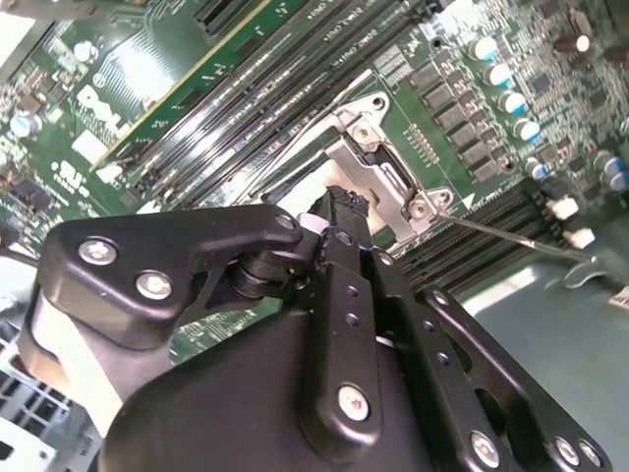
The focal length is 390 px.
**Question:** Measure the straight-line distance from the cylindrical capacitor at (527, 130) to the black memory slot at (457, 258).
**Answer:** 2.8 inches.

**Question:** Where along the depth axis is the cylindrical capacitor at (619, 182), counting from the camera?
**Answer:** 6.9 inches.

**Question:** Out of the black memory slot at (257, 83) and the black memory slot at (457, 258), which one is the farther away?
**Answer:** The black memory slot at (457, 258).

